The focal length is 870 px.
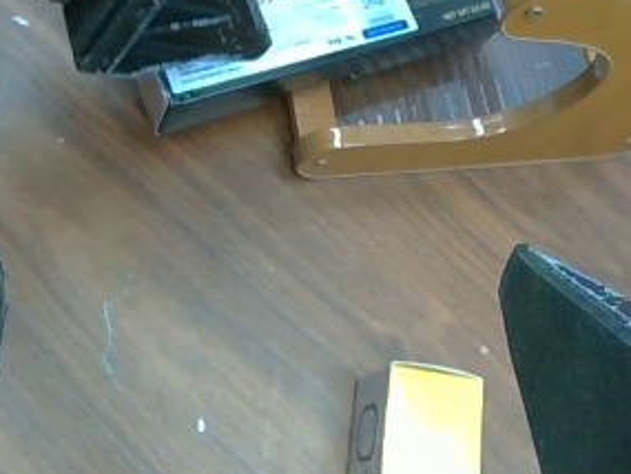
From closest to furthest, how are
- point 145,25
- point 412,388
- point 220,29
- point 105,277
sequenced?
point 145,25, point 220,29, point 412,388, point 105,277

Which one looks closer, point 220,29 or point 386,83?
point 220,29

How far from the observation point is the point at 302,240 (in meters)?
0.420

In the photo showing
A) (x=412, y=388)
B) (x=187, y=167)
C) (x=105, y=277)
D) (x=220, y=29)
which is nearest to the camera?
(x=220, y=29)

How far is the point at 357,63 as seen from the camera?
40.4cm

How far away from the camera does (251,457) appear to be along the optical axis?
0.383 metres

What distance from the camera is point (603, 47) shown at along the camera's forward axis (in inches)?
13.35

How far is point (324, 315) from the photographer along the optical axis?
0.411 m

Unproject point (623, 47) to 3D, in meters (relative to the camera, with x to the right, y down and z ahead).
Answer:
(0.120, -0.074, 0.342)

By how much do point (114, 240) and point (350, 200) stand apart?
0.117 metres

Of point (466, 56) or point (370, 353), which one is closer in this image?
point (370, 353)

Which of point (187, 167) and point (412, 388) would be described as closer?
point (412, 388)

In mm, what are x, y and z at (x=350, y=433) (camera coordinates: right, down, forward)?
(15, 87, 398)

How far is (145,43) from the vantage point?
0.985 feet

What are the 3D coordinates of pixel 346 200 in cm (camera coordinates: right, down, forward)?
(1.5, -1.8, 43.2)

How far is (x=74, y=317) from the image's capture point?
1.249 ft

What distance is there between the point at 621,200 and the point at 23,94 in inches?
12.31

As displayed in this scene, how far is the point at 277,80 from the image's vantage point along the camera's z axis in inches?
15.14

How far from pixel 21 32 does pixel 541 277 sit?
0.348 m

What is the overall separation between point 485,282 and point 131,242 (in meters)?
0.173

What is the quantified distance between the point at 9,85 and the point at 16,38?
0.025 meters

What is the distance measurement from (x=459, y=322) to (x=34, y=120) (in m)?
0.224

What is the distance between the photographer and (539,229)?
45.4cm
